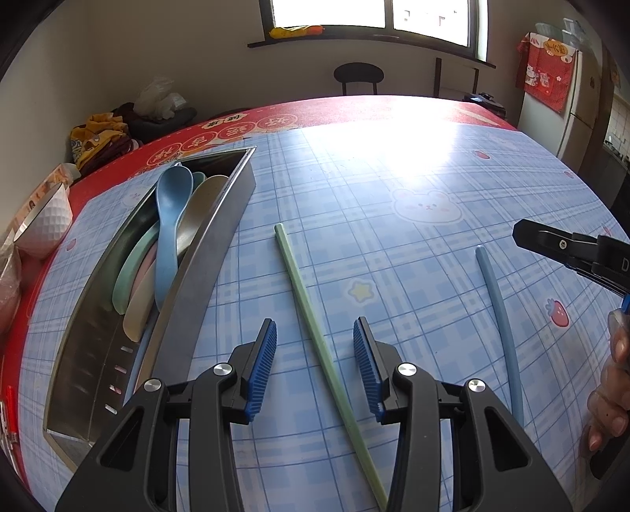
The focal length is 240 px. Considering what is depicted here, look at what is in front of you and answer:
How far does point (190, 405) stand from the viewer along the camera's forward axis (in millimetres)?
63

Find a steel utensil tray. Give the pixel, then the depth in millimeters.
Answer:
(205,253), 138 millimeters

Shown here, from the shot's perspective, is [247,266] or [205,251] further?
[247,266]

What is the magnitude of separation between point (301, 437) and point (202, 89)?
130.8cm

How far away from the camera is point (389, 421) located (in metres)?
0.063

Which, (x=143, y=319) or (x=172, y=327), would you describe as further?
(x=143, y=319)

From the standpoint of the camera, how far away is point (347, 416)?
0.323ft

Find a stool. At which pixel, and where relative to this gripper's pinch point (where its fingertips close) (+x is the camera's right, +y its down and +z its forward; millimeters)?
(358, 75), offset (220, -941, 776)

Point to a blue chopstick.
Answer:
(501, 314)

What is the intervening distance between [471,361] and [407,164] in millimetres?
213

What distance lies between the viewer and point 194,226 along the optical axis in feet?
0.561

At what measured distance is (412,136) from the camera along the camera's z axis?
0.963 ft

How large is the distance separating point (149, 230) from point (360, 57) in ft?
4.262

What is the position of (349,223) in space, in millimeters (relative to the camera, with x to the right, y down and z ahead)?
(28, -30, 184)

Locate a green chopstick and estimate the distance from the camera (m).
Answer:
(315,339), 0.124 m

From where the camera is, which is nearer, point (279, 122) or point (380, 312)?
point (380, 312)

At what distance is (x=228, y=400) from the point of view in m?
0.065

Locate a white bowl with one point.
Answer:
[44,219]

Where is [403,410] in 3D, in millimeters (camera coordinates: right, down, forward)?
(28, 47, 62)

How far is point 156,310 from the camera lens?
138 mm

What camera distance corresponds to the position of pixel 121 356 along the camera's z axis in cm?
12.3

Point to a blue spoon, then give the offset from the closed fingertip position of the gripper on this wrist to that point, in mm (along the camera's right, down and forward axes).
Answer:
(168, 232), offset (-104, -56, 21)

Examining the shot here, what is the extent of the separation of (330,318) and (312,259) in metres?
0.046
